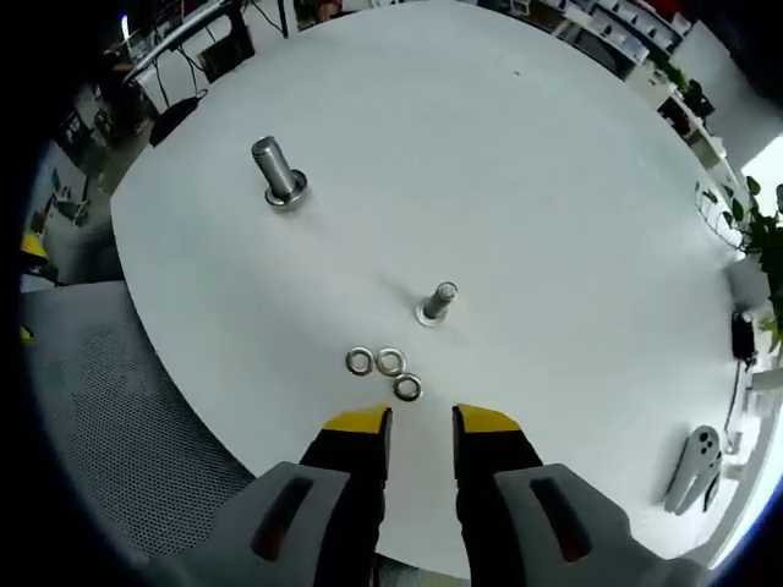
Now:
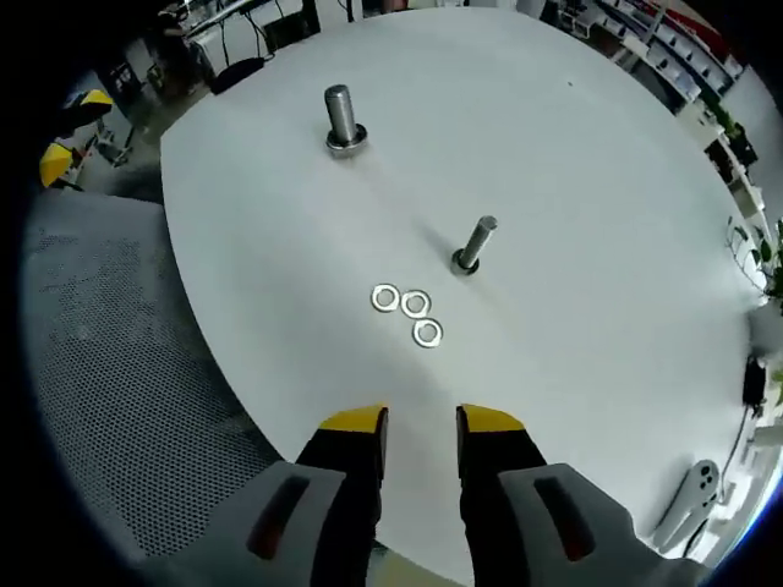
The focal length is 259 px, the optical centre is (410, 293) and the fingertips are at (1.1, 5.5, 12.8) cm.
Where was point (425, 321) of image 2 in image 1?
[403, 376]
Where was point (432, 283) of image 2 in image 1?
[403, 336]
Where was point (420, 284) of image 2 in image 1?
[391, 341]
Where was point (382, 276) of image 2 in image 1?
[353, 338]
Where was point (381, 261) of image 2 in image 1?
[348, 322]
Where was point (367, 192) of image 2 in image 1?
[319, 248]
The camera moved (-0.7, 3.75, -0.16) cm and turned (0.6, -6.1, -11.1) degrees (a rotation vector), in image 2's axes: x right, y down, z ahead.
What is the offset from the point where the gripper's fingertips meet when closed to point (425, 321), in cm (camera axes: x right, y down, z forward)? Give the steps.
Same point in image 1: (403, 376)
Lens distortion: small
With the camera's turn undone = (403, 376) rotated by (-0.6, 6.1, 11.1) degrees = (414, 379)
Disparity in y = 379 - 321 = 58 px
Pixels from centre = 379 - 293 = 86 px
Depth = (focal length × move down - pixels from centre × move ahead) / disparity = (259 × 3.75 - 86 × (-0.16)) / 58 = (971.25 - (-13.76)) / 58 = 985.01 / 58 = 17.0 cm
Right of the camera = (x - centre x) × depth / focal length = (425 - 410) × 17.0 / 259 = 1.0 cm
Down from the camera = (y - centre y) × depth / focal length = (321 - 293) × 17.0 / 259 = 1.8 cm
Offset = (right, down, depth) - fingertips = (1.0, 1.8, 17.0) - (1.1, 5.5, 12.8) = (-0.1, -3.7, 4.2) cm
Between the fingers? no
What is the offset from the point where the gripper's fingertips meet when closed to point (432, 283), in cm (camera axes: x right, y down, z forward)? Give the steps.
Same point in image 1: (403, 336)
Lens distortion: small
With the camera's turn undone = (403, 336) rotated by (-0.6, 6.1, 11.1) degrees = (422, 339)
Disparity in y = 339 - 283 = 56 px
Pixels from centre = 339 - 293 = 46 px
Depth = (focal length × move down - pixels from centre × move ahead) / disparity = (259 × 3.75 - 46 × (-0.16)) / 56 = (971.25 - (-7.36)) / 56 = 978.61 / 56 = 17.5 cm
Right of the camera = (x - centre x) × depth / focal length = (432 - 410) × 17.5 / 259 = 1.5 cm
Down from the camera = (y - centre y) × depth / focal length = (283 - 293) × 17.5 / 259 = -0.7 cm
Offset = (right, down, depth) - fingertips = (1.5, -0.7, 17.5) - (1.1, 5.5, 12.8) = (0.4, -6.2, 4.7) cm
Between the fingers? no
